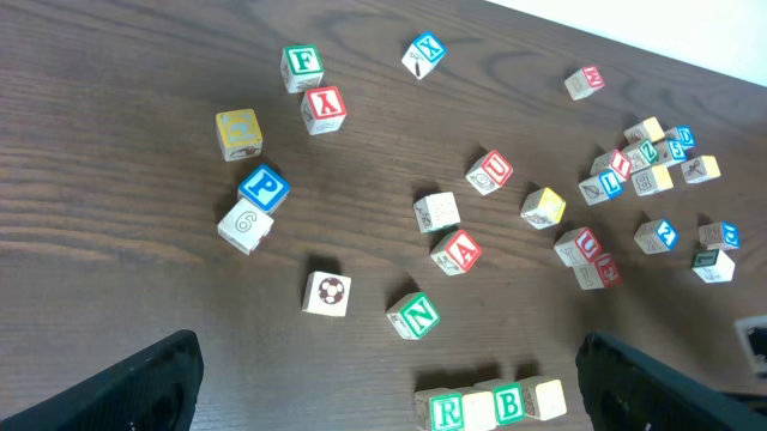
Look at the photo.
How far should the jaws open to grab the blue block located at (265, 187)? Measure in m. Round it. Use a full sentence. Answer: The width across the blue block located at (265, 187) works out to 0.03 m.
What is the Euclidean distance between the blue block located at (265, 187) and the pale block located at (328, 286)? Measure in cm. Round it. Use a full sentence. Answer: The estimated distance from the pale block located at (328, 286) to the blue block located at (265, 187) is 9 cm.
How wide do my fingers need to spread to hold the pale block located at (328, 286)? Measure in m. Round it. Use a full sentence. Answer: The real-world width of the pale block located at (328, 286) is close to 0.03 m.
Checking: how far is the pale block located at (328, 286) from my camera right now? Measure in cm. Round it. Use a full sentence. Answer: From the viewpoint of this photo, the pale block located at (328, 286) is 30 cm away.
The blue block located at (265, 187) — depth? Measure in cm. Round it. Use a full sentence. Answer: Looking through the camera, the blue block located at (265, 187) is about 31 cm away.
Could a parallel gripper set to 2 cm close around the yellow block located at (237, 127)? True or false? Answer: false
